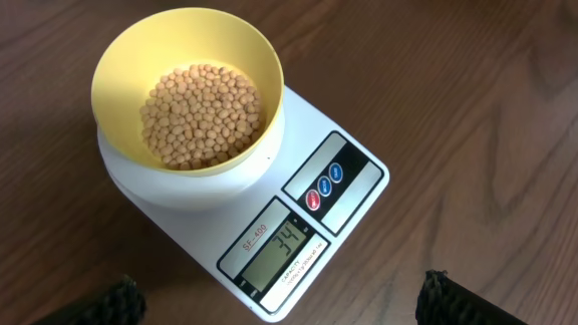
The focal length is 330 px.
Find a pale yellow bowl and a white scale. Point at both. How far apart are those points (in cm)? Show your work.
Pale yellow bowl: at (186, 36), depth ≈ 23.5 cm
White scale: at (264, 240), depth ≈ 23.9 cm
Difference across the image ≈ 15.8 cm
Depth difference = 23.9 - 23.5 = 0.4 cm
Straight-line distance = √(difference across the image² + depth difference²) = √(15.8² + 0.4²) = 15.8 cm
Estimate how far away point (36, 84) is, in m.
0.29
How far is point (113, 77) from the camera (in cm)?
21.3
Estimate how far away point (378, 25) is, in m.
0.33
